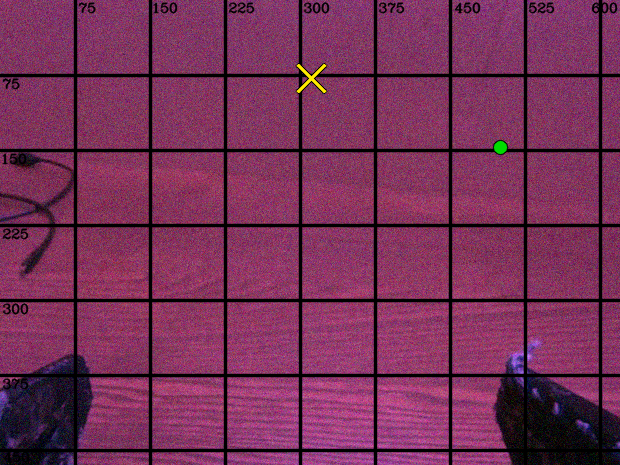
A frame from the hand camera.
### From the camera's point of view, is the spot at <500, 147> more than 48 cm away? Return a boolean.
true

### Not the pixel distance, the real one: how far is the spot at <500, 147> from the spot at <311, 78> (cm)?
30.5

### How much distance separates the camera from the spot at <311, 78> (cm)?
56.3

